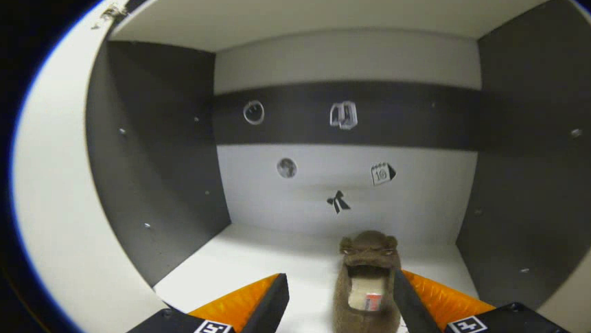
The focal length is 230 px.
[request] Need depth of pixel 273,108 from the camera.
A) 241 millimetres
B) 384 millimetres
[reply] B) 384 millimetres
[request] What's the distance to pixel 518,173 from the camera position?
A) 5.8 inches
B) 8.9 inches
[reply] A) 5.8 inches
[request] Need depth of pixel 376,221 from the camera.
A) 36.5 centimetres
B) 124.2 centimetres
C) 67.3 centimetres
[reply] A) 36.5 centimetres
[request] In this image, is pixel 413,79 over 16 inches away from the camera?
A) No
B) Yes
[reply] A) No
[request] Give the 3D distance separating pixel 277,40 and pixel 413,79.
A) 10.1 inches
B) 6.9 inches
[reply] A) 10.1 inches
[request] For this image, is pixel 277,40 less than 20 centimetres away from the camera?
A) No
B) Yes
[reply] A) No
